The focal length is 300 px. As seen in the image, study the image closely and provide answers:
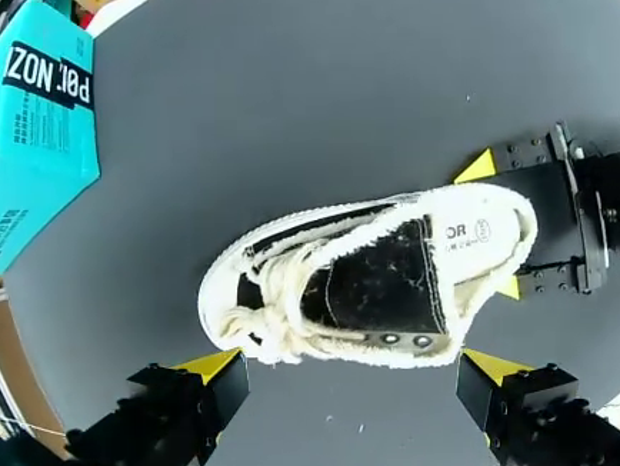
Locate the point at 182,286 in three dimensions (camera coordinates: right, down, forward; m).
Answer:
(-0.120, 0.048, 0.260)

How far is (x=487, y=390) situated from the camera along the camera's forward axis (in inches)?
2.46

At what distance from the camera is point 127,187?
26.5cm

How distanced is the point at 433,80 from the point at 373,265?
185 mm

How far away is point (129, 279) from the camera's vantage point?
0.882ft

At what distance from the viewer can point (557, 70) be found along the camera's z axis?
0.20m

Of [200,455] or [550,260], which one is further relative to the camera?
[550,260]

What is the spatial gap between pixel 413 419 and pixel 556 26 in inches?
18.50

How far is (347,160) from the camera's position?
0.24 m

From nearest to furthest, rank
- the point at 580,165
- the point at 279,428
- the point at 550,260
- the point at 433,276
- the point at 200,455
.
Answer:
the point at 200,455 → the point at 433,276 → the point at 580,165 → the point at 550,260 → the point at 279,428

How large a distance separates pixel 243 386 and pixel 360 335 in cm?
7.2

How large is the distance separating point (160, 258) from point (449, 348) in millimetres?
251

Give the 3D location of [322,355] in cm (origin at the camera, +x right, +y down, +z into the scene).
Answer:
(0.5, 6.8, 15.8)

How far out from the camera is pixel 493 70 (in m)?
0.22

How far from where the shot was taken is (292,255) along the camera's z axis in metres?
0.17

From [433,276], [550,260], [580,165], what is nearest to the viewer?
[433,276]

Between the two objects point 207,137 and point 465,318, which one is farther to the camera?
point 207,137

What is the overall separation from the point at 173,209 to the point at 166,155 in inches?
2.07

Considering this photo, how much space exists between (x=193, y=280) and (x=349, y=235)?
0.559ft

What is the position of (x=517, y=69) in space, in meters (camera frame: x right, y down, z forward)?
(0.195, -0.166, 0.212)

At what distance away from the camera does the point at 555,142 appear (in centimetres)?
15.8

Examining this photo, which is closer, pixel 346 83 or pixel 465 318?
pixel 465 318

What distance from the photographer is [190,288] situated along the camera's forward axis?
0.26 metres
